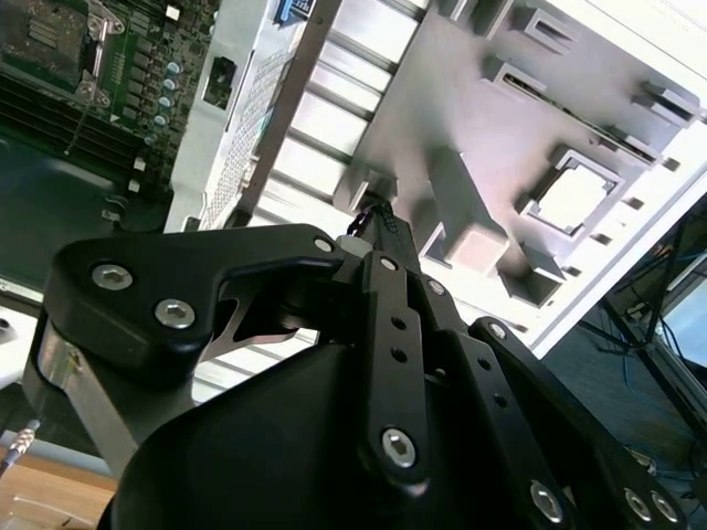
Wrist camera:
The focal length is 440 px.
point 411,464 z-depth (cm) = 6
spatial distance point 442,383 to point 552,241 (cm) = 34
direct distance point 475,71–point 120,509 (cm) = 34
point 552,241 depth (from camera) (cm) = 39
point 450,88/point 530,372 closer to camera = point 530,372
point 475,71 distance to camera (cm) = 32
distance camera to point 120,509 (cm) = 5
